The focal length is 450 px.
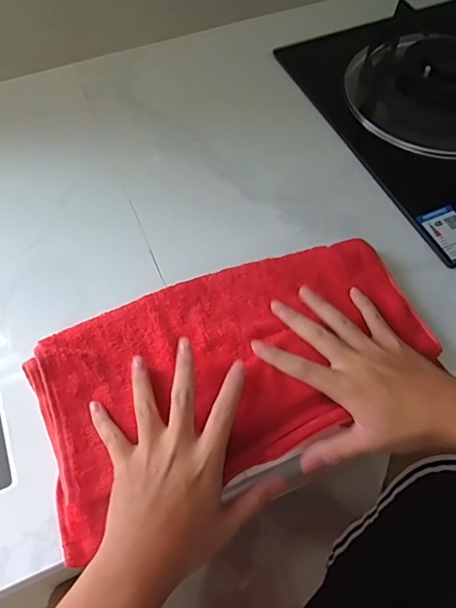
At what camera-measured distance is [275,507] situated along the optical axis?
119.4 centimetres

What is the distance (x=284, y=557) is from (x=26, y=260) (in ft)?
3.373

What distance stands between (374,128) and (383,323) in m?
0.282

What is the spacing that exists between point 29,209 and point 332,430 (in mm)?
403

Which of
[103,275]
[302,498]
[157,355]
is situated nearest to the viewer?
[157,355]

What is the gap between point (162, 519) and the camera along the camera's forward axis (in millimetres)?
304

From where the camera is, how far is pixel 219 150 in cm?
56.3

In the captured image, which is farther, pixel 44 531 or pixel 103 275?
pixel 103 275

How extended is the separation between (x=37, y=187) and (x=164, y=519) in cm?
40.5

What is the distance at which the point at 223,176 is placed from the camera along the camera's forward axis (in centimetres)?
53.8

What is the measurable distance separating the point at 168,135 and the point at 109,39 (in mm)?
274

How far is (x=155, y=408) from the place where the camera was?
36.3 cm

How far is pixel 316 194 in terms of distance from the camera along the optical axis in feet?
1.670

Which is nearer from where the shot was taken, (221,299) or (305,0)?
(221,299)

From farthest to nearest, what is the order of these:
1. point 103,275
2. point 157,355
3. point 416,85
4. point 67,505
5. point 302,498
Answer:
1. point 302,498
2. point 416,85
3. point 103,275
4. point 157,355
5. point 67,505

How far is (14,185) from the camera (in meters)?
0.535

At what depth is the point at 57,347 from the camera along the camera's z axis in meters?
0.397

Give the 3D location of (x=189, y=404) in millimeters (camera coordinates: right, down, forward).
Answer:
(-30, 79, 353)

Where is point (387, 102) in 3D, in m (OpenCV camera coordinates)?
(0.198, -0.249, 0.561)

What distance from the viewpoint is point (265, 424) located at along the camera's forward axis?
0.380 metres

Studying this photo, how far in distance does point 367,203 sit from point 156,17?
18.60 inches

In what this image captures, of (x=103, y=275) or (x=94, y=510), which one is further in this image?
(x=103, y=275)

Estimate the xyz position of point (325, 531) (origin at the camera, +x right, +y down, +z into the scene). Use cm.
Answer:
(24.6, 57.3, 114.1)
